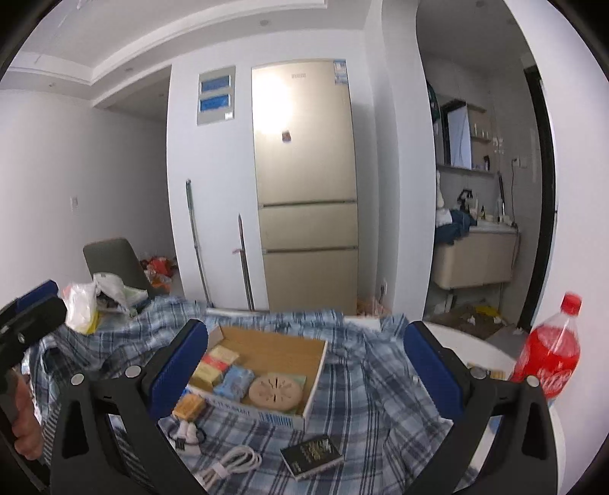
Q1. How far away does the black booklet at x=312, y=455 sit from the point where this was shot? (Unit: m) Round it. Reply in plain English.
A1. The distance from the camera to the black booklet at x=312, y=455 comes out to 0.2 m.

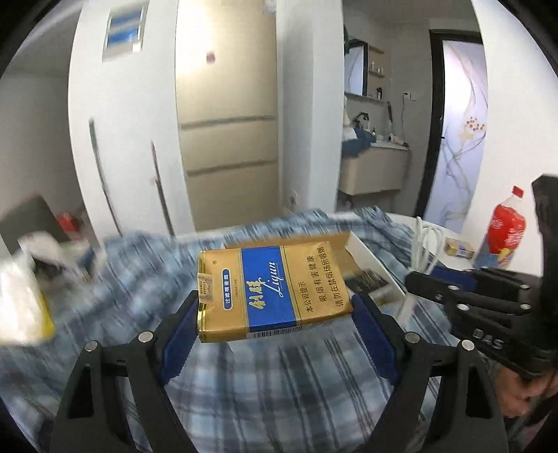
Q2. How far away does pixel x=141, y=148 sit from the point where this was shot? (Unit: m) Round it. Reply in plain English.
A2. The distance from the camera to pixel x=141, y=148 comes out to 1.2 m.

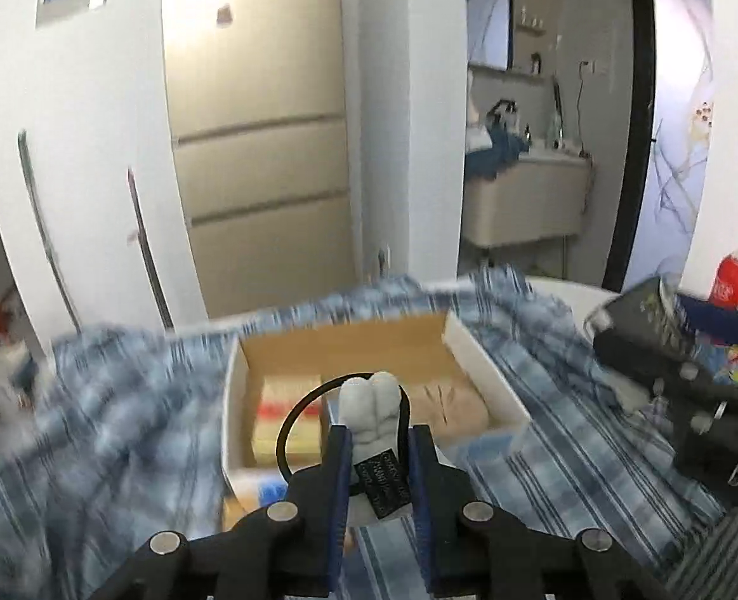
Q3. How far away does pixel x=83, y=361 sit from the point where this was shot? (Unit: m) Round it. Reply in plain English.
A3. The distance from the camera to pixel x=83, y=361 comes out to 0.4 m.

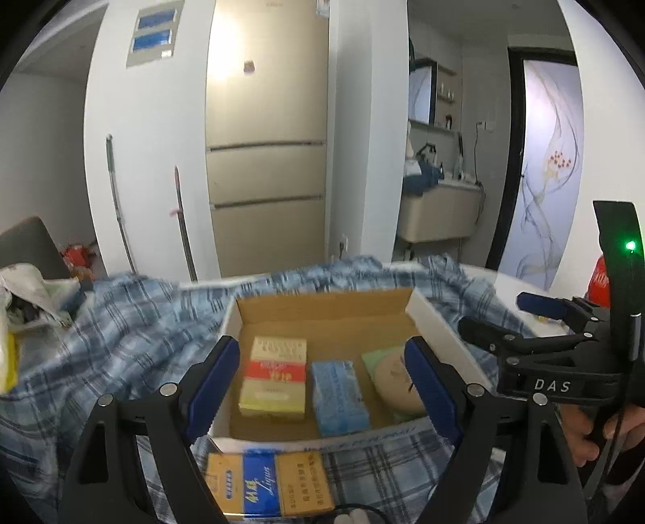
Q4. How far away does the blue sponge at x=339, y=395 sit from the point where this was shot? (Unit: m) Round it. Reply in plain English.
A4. The distance from the camera to the blue sponge at x=339, y=395 comes out to 0.2 m.

